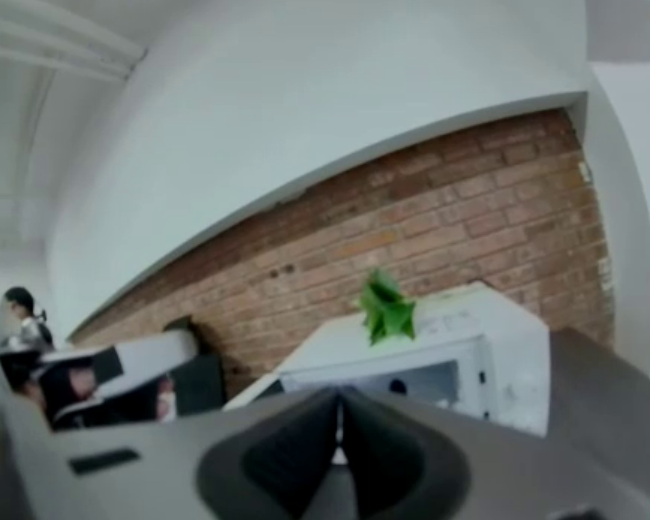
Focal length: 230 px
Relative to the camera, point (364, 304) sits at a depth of 38.7 cm.
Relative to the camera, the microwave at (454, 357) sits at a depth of 27.0 cm.
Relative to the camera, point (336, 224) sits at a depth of 71.6 cm.
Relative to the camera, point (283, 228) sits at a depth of 78.3 cm.
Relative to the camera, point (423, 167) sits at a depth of 61.2 cm.
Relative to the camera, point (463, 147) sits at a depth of 56.5 cm.
